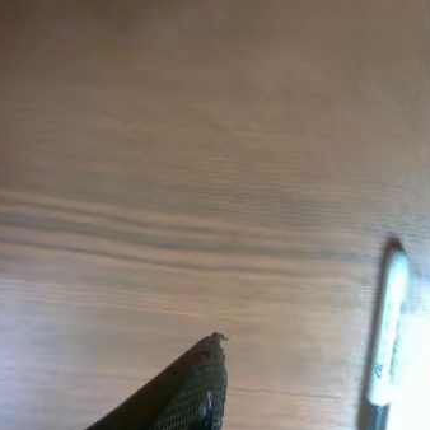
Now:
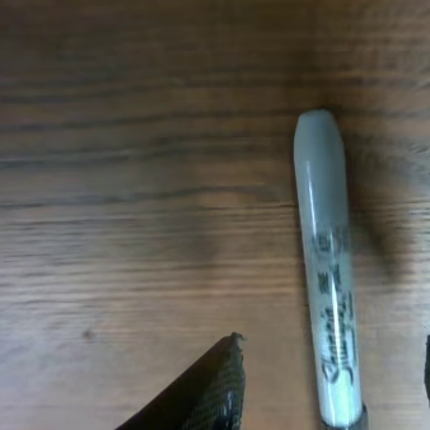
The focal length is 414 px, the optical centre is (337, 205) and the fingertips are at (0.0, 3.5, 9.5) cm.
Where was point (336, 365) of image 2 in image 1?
[383, 369]
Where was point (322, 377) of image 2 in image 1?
[374, 374]
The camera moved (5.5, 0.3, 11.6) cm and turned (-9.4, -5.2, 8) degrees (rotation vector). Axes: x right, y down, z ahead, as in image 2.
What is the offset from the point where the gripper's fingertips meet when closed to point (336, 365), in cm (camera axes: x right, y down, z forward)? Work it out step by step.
Same point in image 1: (383, 369)
Lens distortion: small
With the camera's turn undone = (383, 369) rotated by (9.4, 5.2, -8) degrees = (436, 287)
Disparity in x = 436 − 336 = 100 px
Pixels from centre = 436 − 337 = 99 px
Depth = (focal length × move right − pixels from centre × move ahead) ÷ disparity = (414 × 5.5 − 99 × 11.6) ÷ 100 = (2277 − 1148.4) ÷ 100 = 1128.6 ÷ 100 = 11.3 cm
Right of the camera = (x − centre x) × depth ÷ focal length = (336 − 337) × 11.3 ÷ 414 = 0.0 cm
Down from the camera = (y − centre y) × depth ÷ focal length = (365 − 205) × 11.3 ÷ 414 = 4.4 cm
From the fingertips = (right, down, depth) − fingertips = (0.0, 4.4, 11.3) − (0.0, 3.5, 9.5) = (0.0, 0.9, 1.8) cm
Between the fingers? maybe
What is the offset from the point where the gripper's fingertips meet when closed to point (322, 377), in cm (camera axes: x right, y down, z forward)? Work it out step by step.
Same point in image 1: (374, 374)
Lens distortion: small
With the camera's turn undone = (374, 374) rotated by (9.4, 5.2, -8) degrees = (427, 292)
Disparity in x = 427 − 322 = 105 px
Pixels from centre = 427 − 337 = 90 px
Depth = (focal length × move right − pixels from centre × move ahead) ÷ disparity = (414 × 5.5 − 90 × 11.6) ÷ 105 = (2277 − 1044) ÷ 105 = 1233 ÷ 105 = 11.7 cm
Right of the camera = (x − centre x) × depth ÷ focal length = (322 − 337) × 11.7 ÷ 414 = -0.4 cm
Down from the camera = (y − centre y) × depth ÷ focal length = (377 − 205) × 11.7 ÷ 414 = 4.9 cm
From the fingertips = (right, down, depth) − fingertips = (-0.4, 4.9, 11.7) − (0.0, 3.5, 9.5) = (-0.4, 1.4, 2.2) cm
Between the fingers? no
